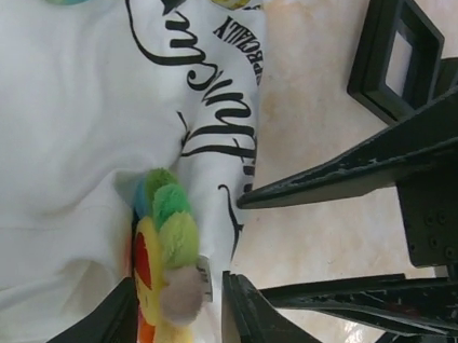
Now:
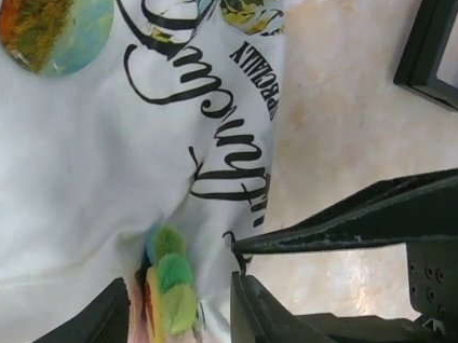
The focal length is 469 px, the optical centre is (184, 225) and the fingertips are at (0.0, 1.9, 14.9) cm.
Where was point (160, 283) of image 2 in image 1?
[158, 214]
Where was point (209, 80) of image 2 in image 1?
[194, 52]
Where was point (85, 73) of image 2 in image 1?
[87, 6]
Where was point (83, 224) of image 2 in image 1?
[79, 159]
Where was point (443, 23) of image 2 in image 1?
[386, 38]
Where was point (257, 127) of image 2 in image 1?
[245, 87]
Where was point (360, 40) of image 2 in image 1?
[319, 46]
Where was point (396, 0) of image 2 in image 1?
[345, 19]
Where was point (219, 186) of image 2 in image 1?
[212, 139]
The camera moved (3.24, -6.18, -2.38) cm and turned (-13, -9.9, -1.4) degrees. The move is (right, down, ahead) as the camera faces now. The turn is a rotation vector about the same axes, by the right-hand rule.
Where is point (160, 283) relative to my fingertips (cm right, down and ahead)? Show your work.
Match in image 1: (158, 214)
Lens distortion: small
With the camera's turn undone = (158, 214) rotated by (13, 9.9, 1.4) degrees = (242, 105)
Disparity in y = 105 - 283 = -178 px
Pixels from centre = 105 - 225 = -120 px
Depth = (focal length * move down - pixels from centre * move ahead) / disparity = (469 * (-6.18) - (-120) * (-2.38)) / (-178) = (-2898.42 - 285.6) / (-178) = -3184.02 / (-178) = 17.9 cm
Right of the camera = (x - centre x) * depth / focal length = (160 - 184) * 17.9 / 469 = -0.9 cm
Down from the camera = (y - centre y) * depth / focal length = (283 - 225) * 17.9 / 469 = 2.2 cm
From the fingertips = (right, down, depth) - fingertips = (-0.9, 2.2, 17.9) - (0.0, 1.9, 14.9) = (-0.9, 0.3, 3.0) cm
Between the fingers? no
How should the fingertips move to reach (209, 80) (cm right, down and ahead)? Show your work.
Match in image 1: (194, 52)
Lens distortion: small
With the camera's turn undone = (194, 52) rotated by (13, 9.9, 1.4) degrees = (289, -87)
Disparity in y = -87 - 80 = -167 px
Pixels from centre = -87 - 225 = -312 px
Depth = (focal length * move down - pixels from centre * move ahead) / disparity = (469 * (-6.18) - (-312) * (-2.38)) / (-167) = (-2898.42 - 742.56) / (-167) = -3640.98 / (-167) = 21.8 cm
Right of the camera = (x - centre x) * depth / focal length = (209 - 184) * 21.8 / 469 = 1.2 cm
Down from the camera = (y - centre y) * depth / focal length = (80 - 225) * 21.8 / 469 = -6.7 cm
From the fingertips = (right, down, depth) - fingertips = (1.2, -6.7, 21.8) - (0.0, 1.9, 14.9) = (1.2, -8.6, 6.9) cm
Between the fingers? no
